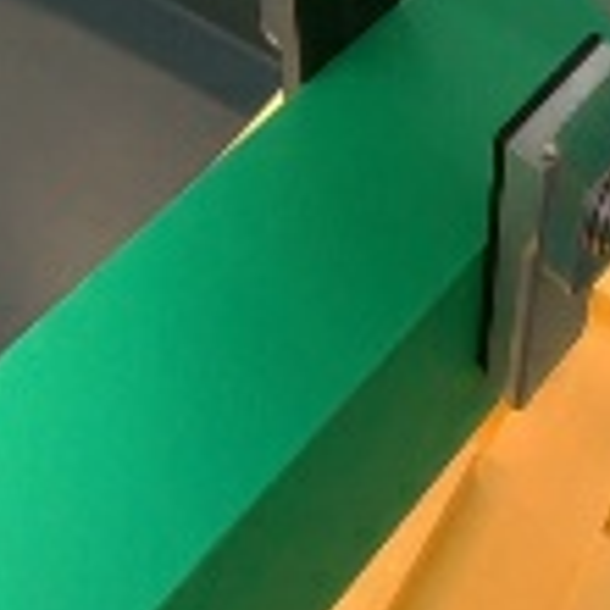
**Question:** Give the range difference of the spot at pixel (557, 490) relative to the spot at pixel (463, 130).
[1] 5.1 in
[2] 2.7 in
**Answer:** 1

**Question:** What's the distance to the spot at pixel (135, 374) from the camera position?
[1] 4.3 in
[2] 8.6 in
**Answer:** 1

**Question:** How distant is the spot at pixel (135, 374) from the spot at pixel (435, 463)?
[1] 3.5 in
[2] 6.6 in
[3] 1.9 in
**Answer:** 3

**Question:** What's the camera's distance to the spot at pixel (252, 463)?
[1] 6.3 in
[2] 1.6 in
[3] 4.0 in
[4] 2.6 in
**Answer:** 3

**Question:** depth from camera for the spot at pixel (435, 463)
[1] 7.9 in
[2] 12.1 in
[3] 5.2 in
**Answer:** 3

